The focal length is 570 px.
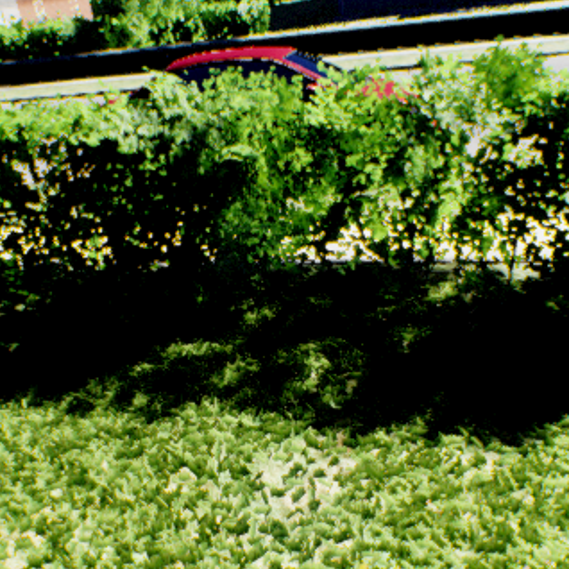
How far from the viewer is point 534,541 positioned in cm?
276

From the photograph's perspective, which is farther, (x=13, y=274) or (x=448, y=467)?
(x=13, y=274)

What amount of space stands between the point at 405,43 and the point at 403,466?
18.2 m

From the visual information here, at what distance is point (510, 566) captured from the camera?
8.58 feet

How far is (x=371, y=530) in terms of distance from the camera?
293cm

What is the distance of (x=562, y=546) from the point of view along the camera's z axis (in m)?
2.71

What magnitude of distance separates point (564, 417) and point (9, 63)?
76.1ft

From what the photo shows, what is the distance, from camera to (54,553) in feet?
9.44

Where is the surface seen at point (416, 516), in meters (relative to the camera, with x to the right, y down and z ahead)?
(0.69, 1.23, 2.90)

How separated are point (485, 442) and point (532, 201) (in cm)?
195

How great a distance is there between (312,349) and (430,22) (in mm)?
16984

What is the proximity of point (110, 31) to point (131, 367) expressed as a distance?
20751 mm

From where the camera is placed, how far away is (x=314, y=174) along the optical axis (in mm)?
4340

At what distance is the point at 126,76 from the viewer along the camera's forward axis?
2064 cm

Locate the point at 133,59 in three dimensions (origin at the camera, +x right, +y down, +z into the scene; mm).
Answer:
(-5255, -7523, 20776)

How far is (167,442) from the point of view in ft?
11.9

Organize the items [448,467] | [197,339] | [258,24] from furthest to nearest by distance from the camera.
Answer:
[258,24] > [197,339] > [448,467]

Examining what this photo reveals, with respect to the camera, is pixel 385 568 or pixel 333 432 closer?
pixel 385 568

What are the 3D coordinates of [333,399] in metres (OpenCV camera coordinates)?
(0.34, 0.83, 3.93)

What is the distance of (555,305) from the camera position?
15.8 ft

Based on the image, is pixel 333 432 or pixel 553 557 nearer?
pixel 553 557

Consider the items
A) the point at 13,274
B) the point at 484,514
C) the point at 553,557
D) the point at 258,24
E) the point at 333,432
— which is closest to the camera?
the point at 553,557

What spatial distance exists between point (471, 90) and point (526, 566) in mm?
3060
